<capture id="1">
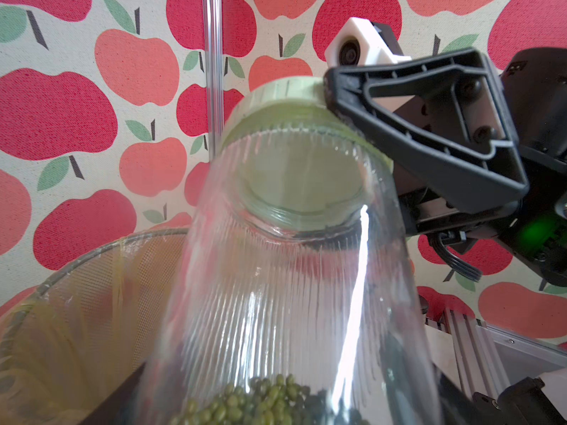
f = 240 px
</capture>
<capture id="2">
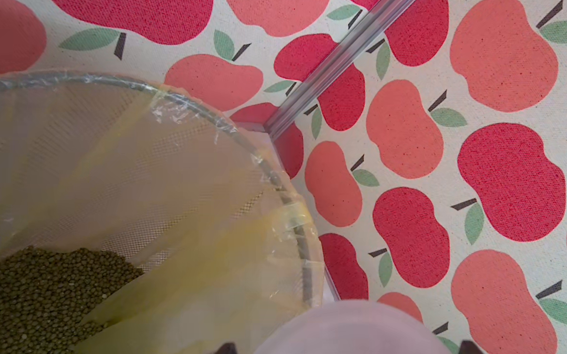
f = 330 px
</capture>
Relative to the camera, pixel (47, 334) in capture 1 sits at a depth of 0.231 meters.
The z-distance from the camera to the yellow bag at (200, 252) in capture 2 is 0.323 meters.
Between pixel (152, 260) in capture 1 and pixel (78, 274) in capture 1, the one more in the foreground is pixel (78, 274) in capture 1.
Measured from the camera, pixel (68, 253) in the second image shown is 0.400 meters away.
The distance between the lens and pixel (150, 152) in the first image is 0.580 meters.
